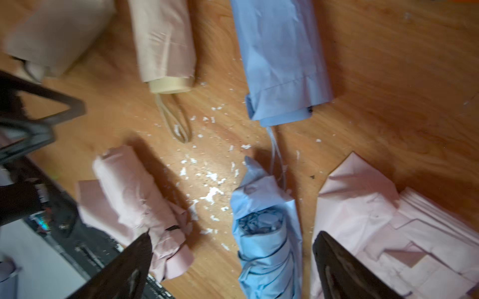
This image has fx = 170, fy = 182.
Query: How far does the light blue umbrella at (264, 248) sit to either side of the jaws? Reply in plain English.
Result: The off-center distance of the light blue umbrella at (264, 248) from the gripper centerline is 2.8 centimeters right.
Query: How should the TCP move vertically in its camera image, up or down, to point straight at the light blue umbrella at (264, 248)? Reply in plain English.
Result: Going by the hand-eye camera, the hand must shift toward the light blue umbrella at (264, 248) down.
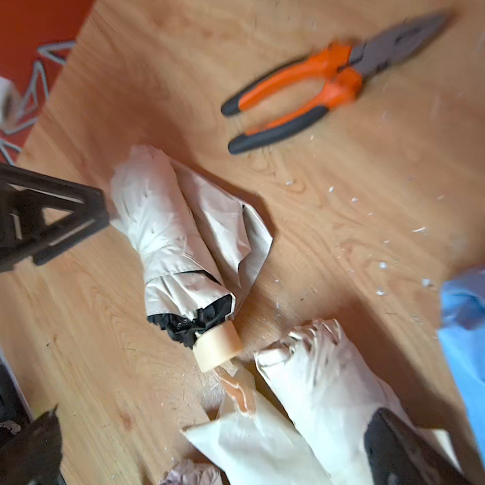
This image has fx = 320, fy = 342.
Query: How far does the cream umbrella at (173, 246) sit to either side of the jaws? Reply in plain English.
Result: The off-center distance of the cream umbrella at (173, 246) from the gripper centerline is 3.6 centimeters left.
